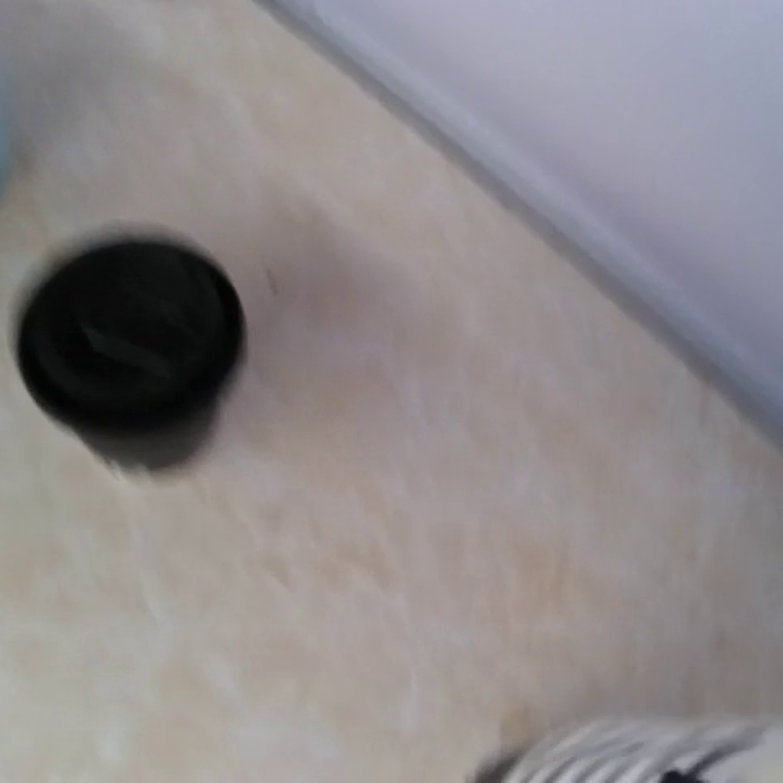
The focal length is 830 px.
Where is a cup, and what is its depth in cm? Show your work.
Pixel: (131, 330)
Edge pixels: (85, 442), (170, 239)
Apparent size = sqrt((170 - 85)**2 + (442 - 239)**2) = 220 px
Actual size ~ 8.5 cm
Depth = focal length * actual size / apparent size = 830 * 8.5 / 220 = 32.1 cm
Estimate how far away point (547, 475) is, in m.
0.44
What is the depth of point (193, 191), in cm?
46.8
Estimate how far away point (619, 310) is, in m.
0.50
